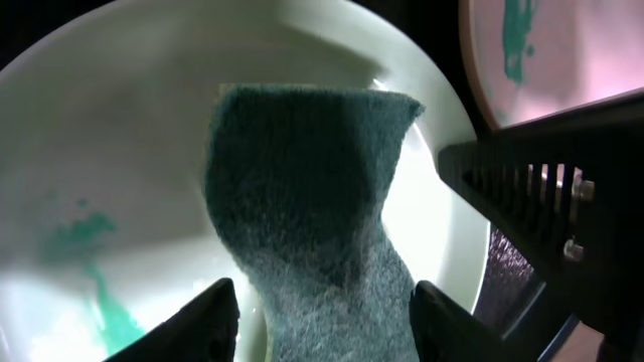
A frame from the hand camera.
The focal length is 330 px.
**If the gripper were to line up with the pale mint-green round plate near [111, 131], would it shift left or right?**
Left

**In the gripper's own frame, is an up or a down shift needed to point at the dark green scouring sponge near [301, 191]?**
Up

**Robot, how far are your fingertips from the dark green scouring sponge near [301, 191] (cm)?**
Approximately 3.2 centimetres

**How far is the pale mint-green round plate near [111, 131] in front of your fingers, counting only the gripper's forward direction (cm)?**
Approximately 2.0 centimetres

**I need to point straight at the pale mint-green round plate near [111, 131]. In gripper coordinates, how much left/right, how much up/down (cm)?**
6.1 centimetres to the left, 4.4 centimetres up

